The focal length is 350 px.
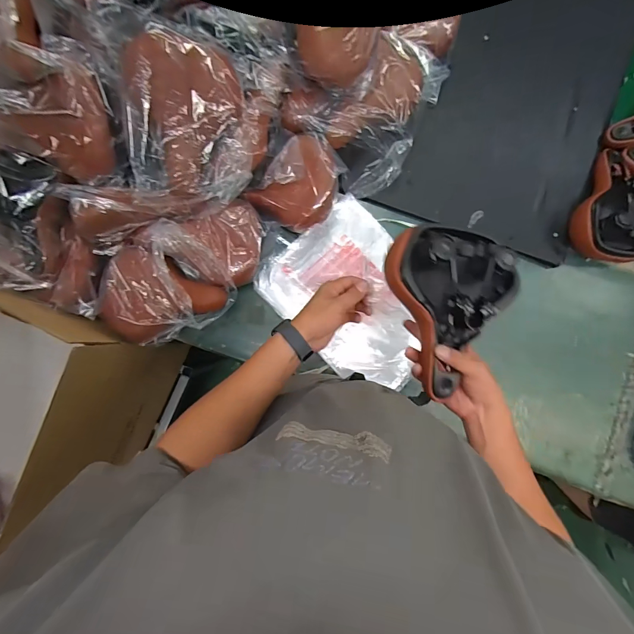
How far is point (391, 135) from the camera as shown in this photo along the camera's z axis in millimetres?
728

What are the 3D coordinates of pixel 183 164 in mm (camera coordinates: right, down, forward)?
(-218, -249, 569)

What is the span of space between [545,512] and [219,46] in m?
0.84

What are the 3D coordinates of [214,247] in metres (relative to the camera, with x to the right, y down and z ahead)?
(-0.209, -0.141, 0.710)

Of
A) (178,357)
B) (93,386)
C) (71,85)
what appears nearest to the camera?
(71,85)

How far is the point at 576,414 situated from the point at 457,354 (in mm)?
495

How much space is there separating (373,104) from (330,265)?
1.106ft

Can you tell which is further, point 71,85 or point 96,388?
point 96,388

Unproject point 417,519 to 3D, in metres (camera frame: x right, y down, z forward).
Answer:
(0.063, 0.126, 0.217)

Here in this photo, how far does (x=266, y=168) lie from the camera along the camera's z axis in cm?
69.6

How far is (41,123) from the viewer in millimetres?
537

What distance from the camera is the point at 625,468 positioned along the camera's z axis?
2.478ft

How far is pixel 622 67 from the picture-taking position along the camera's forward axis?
0.80m

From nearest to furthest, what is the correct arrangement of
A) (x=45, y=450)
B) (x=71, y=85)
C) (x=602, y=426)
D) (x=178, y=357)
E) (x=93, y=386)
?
(x=71, y=85) < (x=45, y=450) < (x=93, y=386) < (x=602, y=426) < (x=178, y=357)

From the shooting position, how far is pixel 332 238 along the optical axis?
0.81 meters

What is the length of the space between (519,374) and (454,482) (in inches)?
24.56

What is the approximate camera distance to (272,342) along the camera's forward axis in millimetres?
487

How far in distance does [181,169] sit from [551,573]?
0.65m

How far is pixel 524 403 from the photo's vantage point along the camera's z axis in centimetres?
77.6

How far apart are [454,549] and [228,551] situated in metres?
0.13

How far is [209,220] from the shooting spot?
2.338 feet

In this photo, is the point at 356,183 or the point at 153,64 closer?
the point at 153,64

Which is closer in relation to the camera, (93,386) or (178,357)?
(93,386)
